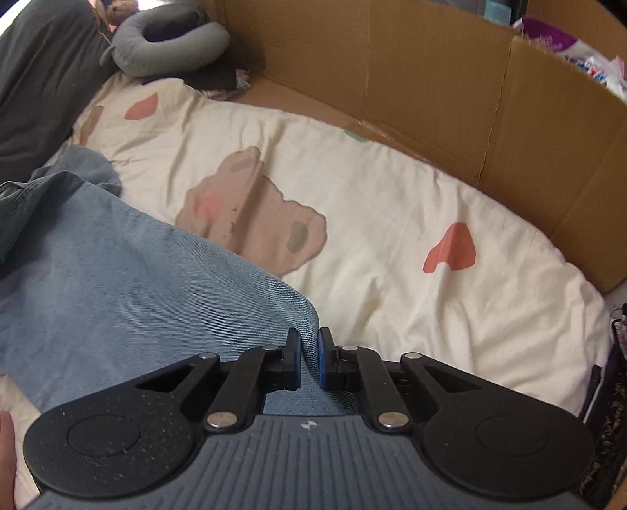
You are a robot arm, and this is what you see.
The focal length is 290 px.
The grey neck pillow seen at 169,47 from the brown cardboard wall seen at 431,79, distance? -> I get 0.525 m.
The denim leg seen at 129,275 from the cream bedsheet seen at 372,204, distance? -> I get 0.279 m.
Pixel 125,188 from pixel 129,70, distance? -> I get 0.336 m.
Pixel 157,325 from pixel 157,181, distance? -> I get 0.234 m.
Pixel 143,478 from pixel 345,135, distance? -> I get 0.421 m.
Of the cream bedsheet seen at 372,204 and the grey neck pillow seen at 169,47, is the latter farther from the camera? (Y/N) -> Y
